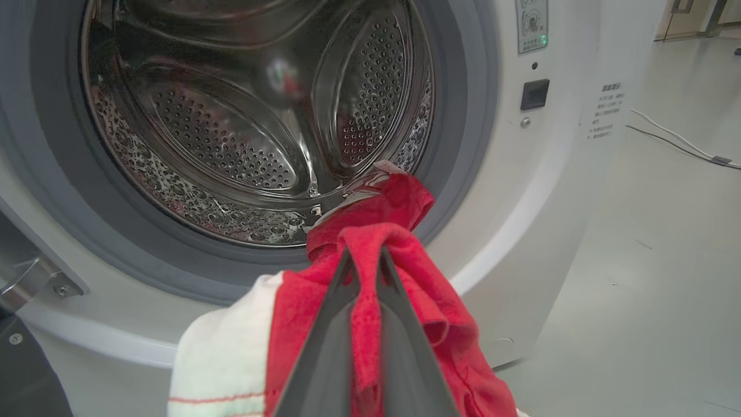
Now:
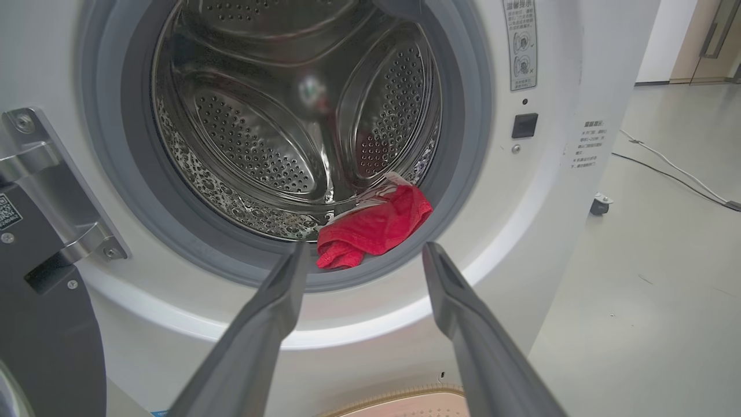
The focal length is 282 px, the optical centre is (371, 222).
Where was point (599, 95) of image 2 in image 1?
[618, 52]
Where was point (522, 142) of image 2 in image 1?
[532, 114]
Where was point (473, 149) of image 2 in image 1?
[477, 126]
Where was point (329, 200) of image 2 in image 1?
[313, 193]
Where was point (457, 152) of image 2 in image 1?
[458, 132]
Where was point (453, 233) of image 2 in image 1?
[460, 221]
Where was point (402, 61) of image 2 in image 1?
[379, 33]
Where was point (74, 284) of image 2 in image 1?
[18, 337]
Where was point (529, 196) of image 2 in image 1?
[541, 175]
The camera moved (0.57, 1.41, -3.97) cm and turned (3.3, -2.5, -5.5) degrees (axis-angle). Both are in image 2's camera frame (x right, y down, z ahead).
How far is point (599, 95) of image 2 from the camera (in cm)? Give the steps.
Same point in image 1: (618, 52)
Lens distortion: too large to triangulate
Depth ≈ 23.8 cm
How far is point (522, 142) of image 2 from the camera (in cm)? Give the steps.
Same point in image 1: (532, 114)
Lens distortion: small
Corrected for the turn = (532, 114) rotated by (-3.3, 2.5, 5.5) degrees = (555, 146)
Parallax in x = 555 - 522 = 33 px
Pixels from centre = 555 - 371 = 184 px
Depth = (focal length · move right - pixels from centre · move ahead) / parallax = (282 · 0.57 - 184 · (-3.97)) / 33 = (160.74 - (-730.48)) / 33 = 891.22 / 33 = 27.0 cm
